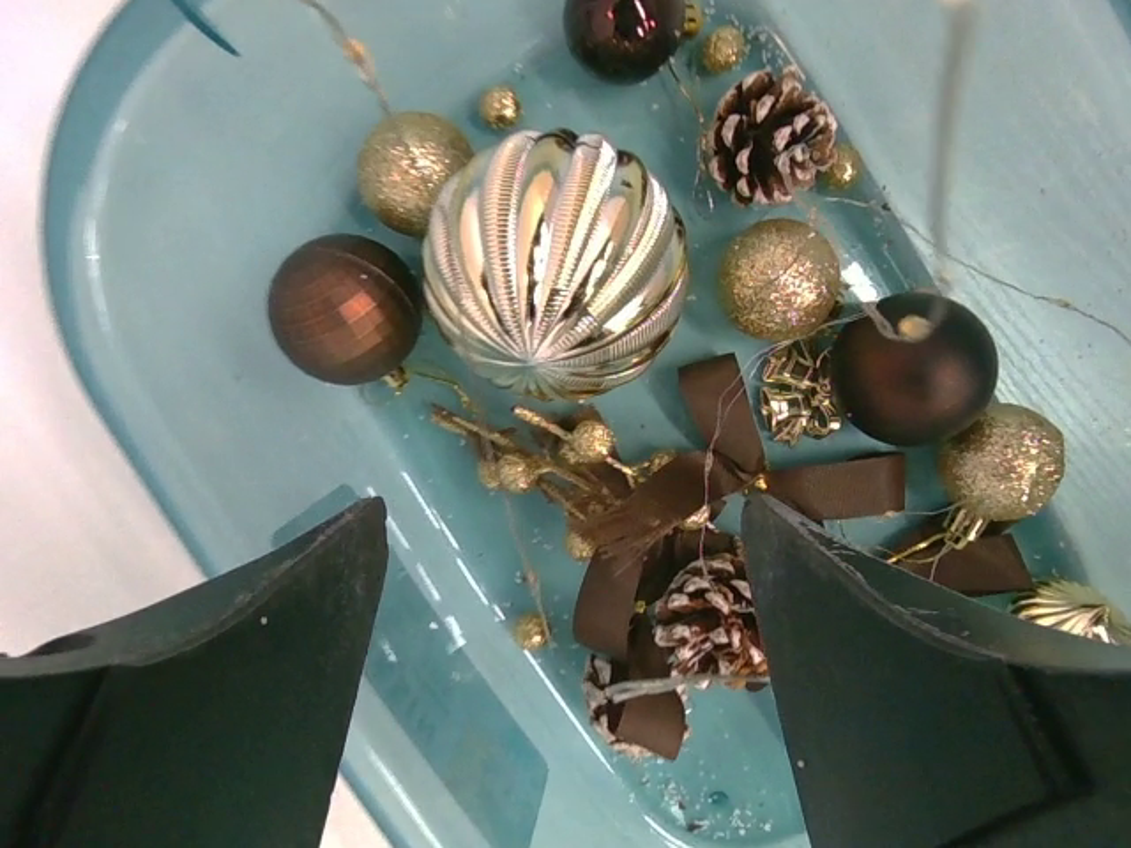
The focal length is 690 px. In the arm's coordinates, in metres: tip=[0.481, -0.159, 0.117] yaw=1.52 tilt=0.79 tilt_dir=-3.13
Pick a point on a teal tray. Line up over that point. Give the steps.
Teal tray: at (159, 195)
Going straight down, the gripper lands at: (581, 463)
Offset right in the image ≈ -0.107 m
Offset up in the image ≈ 0.077 m
Image right, in the arm's axes = (cos(yaw), sin(yaw)) = (cos(1.52), sin(1.52)) = (0.051, 0.999)
Image up, in the arm's axes = (-sin(yaw), cos(yaw)) = (-0.999, 0.051)
Move = offset right × image right + offset up × image up = -0.107 × (0.051, 0.999) + 0.077 × (-0.999, 0.051) = (-0.082, -0.103) m
Goal = tip + move = (0.481, -0.159) + (-0.082, -0.103) = (0.399, -0.262) m
Length of the move = √((-0.082)² + (-0.103)²) = 0.132 m
Lined up before moving (within 0.02 m)? 0.132 ≥ 0.02, so no
